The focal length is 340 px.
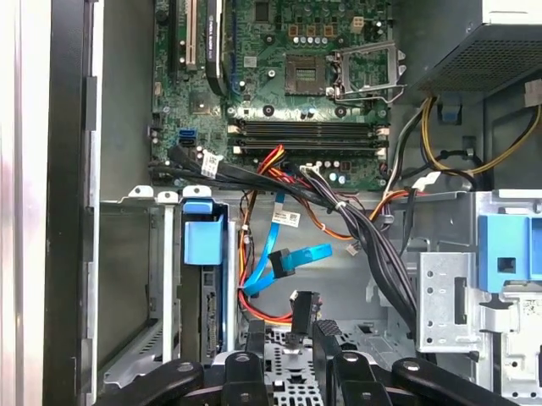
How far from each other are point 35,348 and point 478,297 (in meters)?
0.258

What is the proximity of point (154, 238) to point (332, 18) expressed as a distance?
29.8 cm

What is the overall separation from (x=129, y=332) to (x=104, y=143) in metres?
0.161

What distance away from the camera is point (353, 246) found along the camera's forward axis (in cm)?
35.6

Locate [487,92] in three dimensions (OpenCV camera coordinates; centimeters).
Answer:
(21.1, -11.0, 32.1)

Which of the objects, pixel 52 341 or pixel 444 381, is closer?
pixel 444 381

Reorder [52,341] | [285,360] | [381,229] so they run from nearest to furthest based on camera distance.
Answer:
[52,341]
[285,360]
[381,229]

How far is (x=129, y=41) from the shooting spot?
0.929 ft

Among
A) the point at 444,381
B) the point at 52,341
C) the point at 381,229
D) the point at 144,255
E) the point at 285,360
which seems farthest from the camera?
the point at 144,255

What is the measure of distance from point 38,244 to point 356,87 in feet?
1.009

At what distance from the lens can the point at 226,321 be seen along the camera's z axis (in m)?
0.214

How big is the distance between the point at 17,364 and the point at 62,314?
37mm

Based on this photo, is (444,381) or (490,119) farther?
(490,119)

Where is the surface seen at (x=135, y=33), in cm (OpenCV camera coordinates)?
(-12.0, -15.6, 29.9)

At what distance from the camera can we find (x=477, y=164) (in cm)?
35.3

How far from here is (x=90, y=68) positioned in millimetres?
194

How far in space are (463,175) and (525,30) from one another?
115mm

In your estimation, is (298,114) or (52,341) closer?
(52,341)

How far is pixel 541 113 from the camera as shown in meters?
0.279

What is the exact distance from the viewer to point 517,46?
0.233 meters

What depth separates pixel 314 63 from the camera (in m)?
0.346

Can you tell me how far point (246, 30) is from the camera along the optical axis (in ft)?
1.145

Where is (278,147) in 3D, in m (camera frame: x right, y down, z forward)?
(0.008, -0.050, 0.287)
